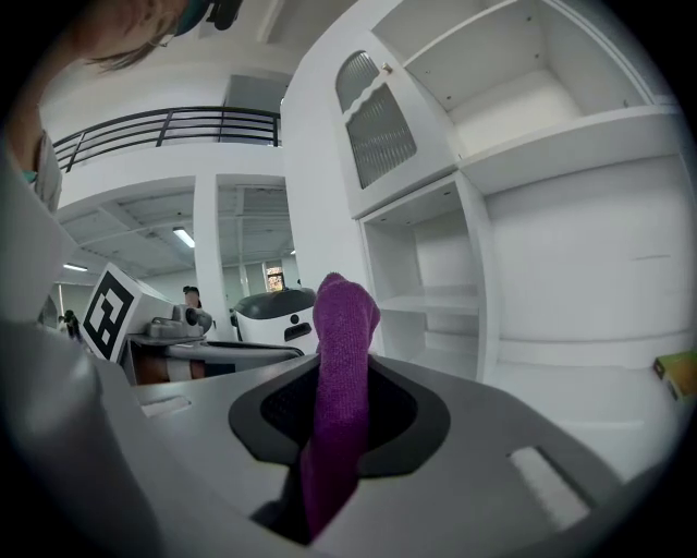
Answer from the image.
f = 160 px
From the viewpoint of this photo, the cloth at (339, 392) is 0.070 m away.
The range from the camera to the spot at (321, 234) is 1.156 m.
The depth of the spot at (245, 244) is 3.790 m.
The picture puts the spot at (209, 284) at a depth of 1.209 m.
Of the spot at (215, 193) and the spot at (231, 293), the camera is closer to the spot at (215, 193).
As far as I can tell, the spot at (344, 203) is 0.881 m from the camera.
